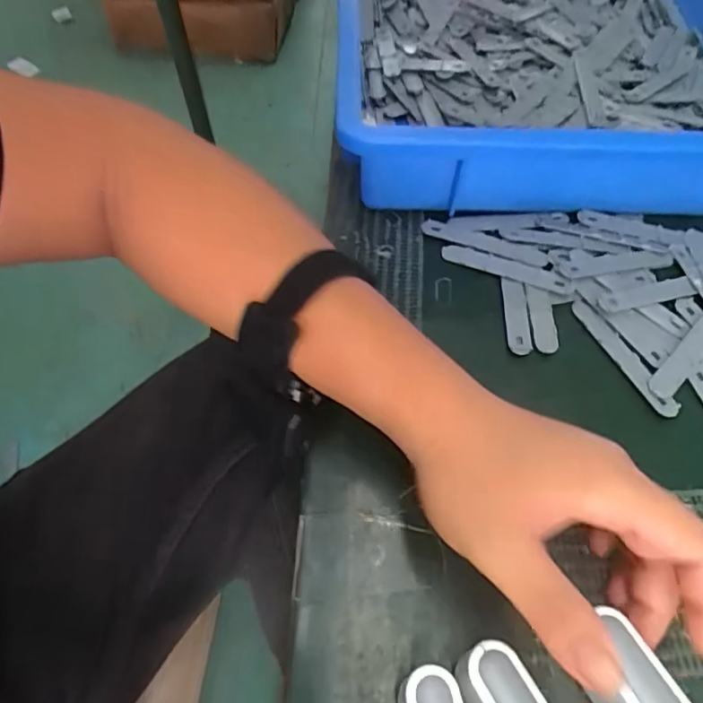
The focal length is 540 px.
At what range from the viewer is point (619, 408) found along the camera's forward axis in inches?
13.26

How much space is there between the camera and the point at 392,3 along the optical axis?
0.548 m

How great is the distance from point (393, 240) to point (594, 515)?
248mm

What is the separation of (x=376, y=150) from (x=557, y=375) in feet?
0.615

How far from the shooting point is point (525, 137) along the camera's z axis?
1.146 ft

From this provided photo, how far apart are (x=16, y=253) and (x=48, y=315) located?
1.116 m

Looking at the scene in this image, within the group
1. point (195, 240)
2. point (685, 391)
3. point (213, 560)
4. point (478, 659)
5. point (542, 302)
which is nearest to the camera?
point (478, 659)

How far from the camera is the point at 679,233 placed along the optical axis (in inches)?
16.28

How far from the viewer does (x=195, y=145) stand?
292mm

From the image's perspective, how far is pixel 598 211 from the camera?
0.418 m

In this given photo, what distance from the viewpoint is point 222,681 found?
929 mm

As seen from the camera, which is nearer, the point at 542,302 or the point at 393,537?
the point at 393,537

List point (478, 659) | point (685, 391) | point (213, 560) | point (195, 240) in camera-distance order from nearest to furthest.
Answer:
point (478, 659) → point (195, 240) → point (685, 391) → point (213, 560)

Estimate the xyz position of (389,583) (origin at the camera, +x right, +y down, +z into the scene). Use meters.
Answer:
(0.020, 0.122, 0.286)

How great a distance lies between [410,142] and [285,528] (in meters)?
0.289

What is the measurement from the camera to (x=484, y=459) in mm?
247

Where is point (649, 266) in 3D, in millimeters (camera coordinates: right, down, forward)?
(217, -62, 394)

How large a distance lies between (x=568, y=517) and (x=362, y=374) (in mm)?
111

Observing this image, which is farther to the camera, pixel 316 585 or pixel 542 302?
pixel 542 302

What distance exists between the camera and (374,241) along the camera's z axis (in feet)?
1.355

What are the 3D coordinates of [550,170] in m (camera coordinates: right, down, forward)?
(0.135, -0.123, 0.369)

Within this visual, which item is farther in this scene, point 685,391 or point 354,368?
point 685,391

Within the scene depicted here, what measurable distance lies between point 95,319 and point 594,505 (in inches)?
51.50
